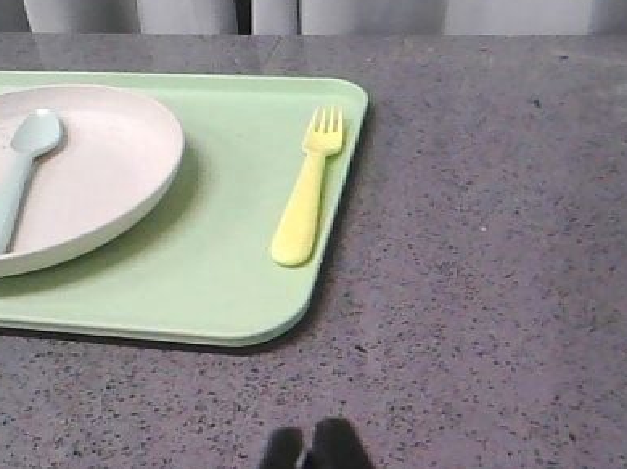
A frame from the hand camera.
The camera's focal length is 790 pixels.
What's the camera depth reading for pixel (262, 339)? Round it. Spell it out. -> Thirty-six centimetres
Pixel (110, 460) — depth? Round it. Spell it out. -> Thirty-two centimetres
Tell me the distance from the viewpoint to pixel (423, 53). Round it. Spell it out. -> Sixty-two centimetres
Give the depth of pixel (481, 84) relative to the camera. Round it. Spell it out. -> Fifty-seven centimetres
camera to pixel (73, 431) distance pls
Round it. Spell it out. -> Thirty-four centimetres
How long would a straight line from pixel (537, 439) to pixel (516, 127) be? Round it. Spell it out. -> Twenty-five centimetres
